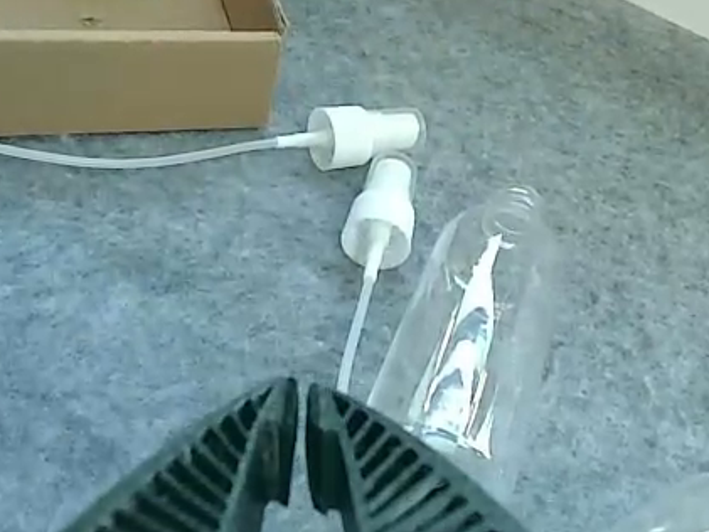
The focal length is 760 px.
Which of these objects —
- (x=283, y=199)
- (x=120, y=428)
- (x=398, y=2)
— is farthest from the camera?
(x=398, y=2)

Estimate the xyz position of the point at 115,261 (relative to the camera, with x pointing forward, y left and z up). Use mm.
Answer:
(234, 74, 1)

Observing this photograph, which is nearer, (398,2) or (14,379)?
(14,379)

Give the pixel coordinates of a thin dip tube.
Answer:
[292,142]

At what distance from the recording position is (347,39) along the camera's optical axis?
13.24 inches

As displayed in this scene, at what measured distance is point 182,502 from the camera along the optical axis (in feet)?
0.318

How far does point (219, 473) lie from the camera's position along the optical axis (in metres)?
0.104

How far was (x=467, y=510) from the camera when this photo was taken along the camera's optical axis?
9.6 centimetres

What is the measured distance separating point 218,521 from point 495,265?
0.181m

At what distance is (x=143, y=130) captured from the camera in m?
0.269

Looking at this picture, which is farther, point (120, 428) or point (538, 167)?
point (538, 167)

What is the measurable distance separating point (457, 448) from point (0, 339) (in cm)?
13.0

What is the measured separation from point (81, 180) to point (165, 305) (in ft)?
0.190

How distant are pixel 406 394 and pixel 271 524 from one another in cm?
5.4

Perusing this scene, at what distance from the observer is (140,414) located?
0.669 feet

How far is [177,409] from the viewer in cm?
20.7

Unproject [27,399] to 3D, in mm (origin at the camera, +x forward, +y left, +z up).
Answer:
(200, 85, -35)

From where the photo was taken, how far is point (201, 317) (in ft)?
0.747
